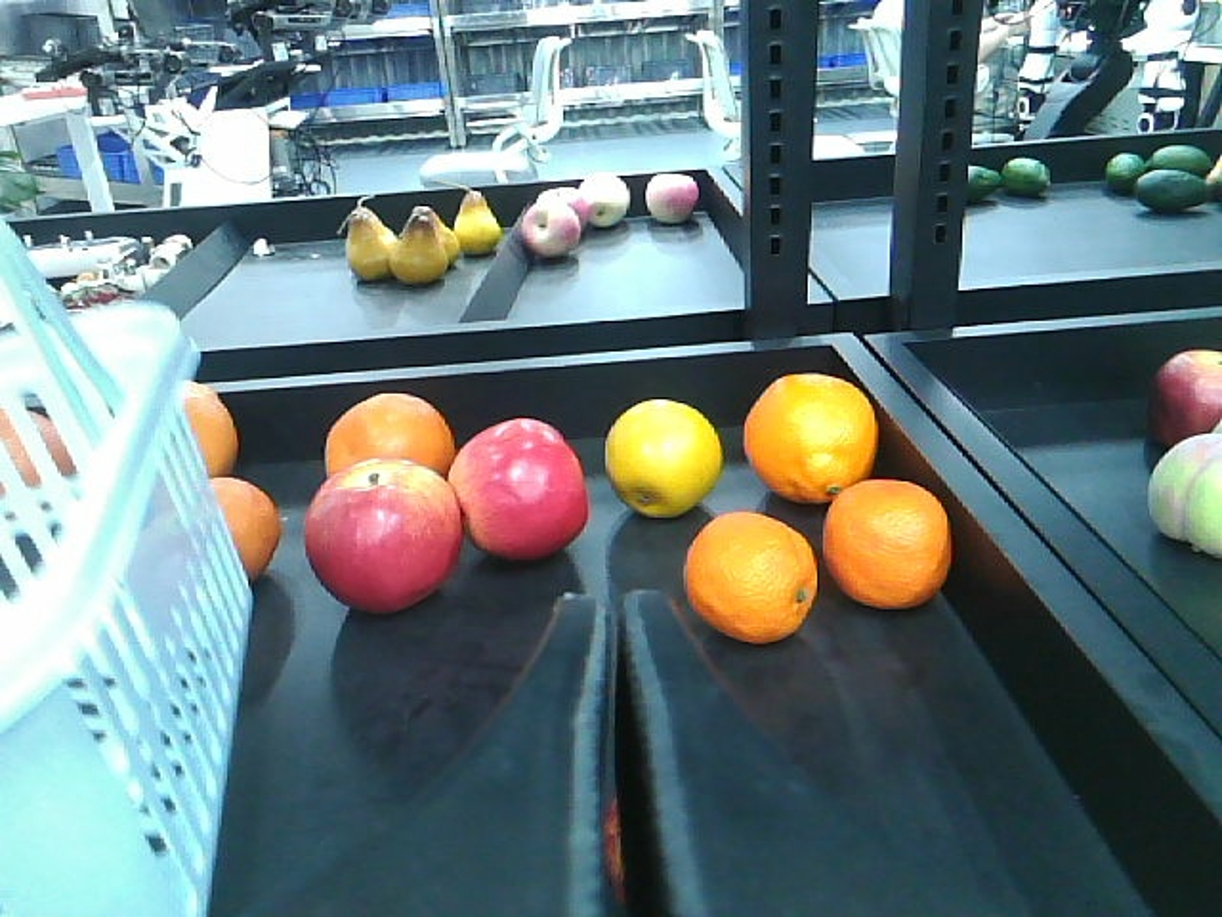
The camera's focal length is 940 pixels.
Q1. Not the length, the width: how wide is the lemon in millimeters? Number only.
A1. 82

